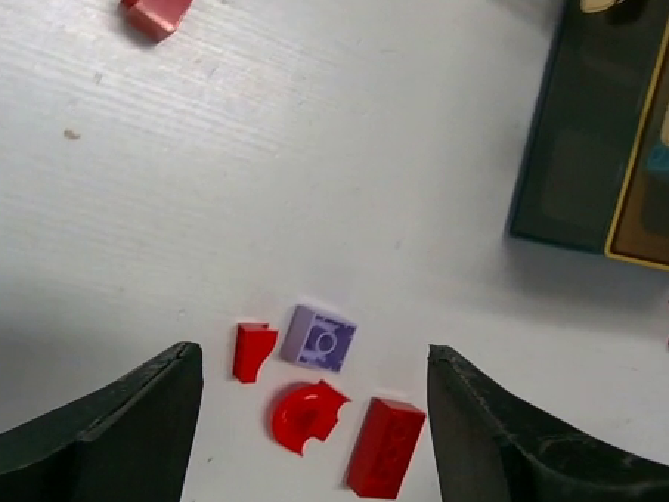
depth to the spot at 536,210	39 centimeters.
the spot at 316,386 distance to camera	35 centimeters.
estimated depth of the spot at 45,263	28 centimeters.
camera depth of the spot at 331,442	38 centimeters.
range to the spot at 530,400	47 centimeters.
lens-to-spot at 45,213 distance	28 centimeters.
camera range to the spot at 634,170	34 centimeters.
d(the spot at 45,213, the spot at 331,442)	22 centimeters.
